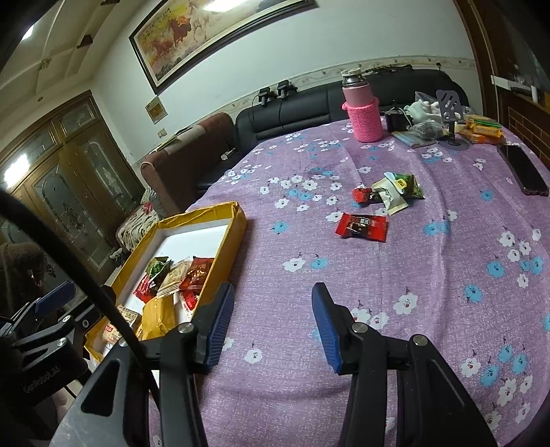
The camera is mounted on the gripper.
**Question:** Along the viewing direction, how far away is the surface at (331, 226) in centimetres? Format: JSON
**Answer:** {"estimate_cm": 28.7}

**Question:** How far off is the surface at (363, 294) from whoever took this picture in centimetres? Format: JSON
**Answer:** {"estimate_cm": 19.2}

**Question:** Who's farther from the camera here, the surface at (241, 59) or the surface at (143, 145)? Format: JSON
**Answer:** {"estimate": "surface at (143, 145)"}

